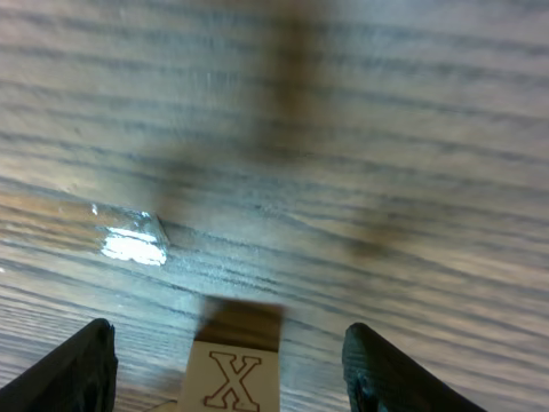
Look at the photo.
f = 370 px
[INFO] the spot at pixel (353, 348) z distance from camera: 9 cm
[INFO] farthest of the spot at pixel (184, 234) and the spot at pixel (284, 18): the spot at pixel (184, 234)
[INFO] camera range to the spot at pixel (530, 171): 10 cm
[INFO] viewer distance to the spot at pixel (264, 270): 12 cm
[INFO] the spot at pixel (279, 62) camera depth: 9 cm
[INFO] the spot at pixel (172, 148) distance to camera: 10 cm
